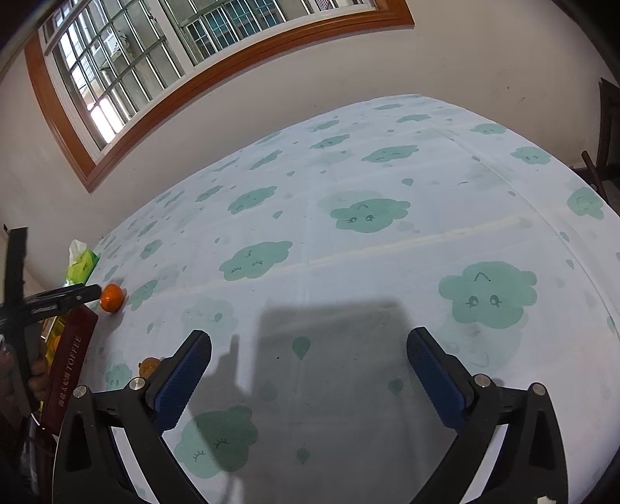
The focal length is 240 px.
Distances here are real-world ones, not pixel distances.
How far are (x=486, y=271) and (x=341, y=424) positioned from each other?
120 mm

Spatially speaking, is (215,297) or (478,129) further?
(478,129)

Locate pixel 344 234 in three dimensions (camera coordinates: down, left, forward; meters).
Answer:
(-0.023, -0.029, 0.185)

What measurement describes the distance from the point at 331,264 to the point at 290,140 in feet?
1.19

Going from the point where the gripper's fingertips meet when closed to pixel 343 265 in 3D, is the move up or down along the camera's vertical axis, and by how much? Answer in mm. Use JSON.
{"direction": "up", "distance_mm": 35}

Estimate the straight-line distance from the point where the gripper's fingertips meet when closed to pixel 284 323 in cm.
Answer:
2.6

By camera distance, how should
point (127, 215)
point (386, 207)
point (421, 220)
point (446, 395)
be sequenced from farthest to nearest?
1. point (127, 215)
2. point (386, 207)
3. point (421, 220)
4. point (446, 395)

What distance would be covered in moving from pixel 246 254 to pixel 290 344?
10.8cm

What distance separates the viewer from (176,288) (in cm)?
22.5

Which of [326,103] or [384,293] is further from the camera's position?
[326,103]

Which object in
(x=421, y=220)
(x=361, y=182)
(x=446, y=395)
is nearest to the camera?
(x=446, y=395)

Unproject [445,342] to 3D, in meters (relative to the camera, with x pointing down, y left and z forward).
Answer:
(0.040, -0.071, 0.103)

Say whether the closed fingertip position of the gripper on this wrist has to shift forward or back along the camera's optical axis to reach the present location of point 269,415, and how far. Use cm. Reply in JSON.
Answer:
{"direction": "back", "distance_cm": 1.9}

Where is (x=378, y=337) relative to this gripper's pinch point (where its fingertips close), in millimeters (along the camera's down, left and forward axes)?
(3, -37, -9)

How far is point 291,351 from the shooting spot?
13.4 centimetres

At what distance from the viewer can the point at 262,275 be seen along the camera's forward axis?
18.8 centimetres

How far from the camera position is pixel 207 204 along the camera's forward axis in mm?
351

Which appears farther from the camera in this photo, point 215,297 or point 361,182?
point 361,182

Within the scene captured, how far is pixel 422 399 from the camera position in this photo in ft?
0.29

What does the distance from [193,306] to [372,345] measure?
0.513 feet

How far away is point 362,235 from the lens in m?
0.18

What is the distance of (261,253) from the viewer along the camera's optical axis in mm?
208

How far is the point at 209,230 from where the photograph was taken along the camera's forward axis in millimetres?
284

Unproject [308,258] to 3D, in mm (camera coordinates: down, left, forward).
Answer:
(-4, 0, 182)

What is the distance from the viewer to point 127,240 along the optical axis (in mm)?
462

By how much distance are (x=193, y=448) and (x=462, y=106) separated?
1.01 metres

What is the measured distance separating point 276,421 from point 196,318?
0.12 m
